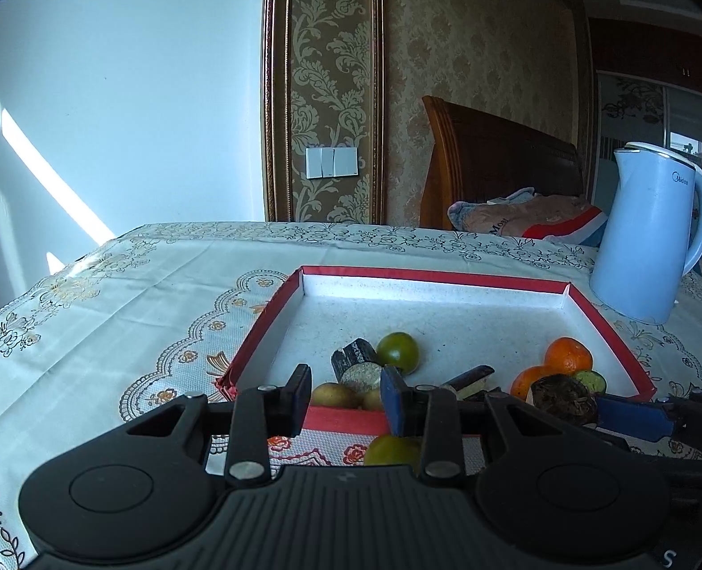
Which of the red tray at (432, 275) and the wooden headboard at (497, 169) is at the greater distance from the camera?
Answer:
the wooden headboard
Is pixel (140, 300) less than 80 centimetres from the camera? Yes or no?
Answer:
yes
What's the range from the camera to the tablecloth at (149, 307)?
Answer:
33.6 centimetres
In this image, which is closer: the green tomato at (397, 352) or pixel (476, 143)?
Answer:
the green tomato at (397, 352)
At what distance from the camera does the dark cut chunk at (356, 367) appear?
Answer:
21.6 centimetres
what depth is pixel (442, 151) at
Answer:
111.9 centimetres
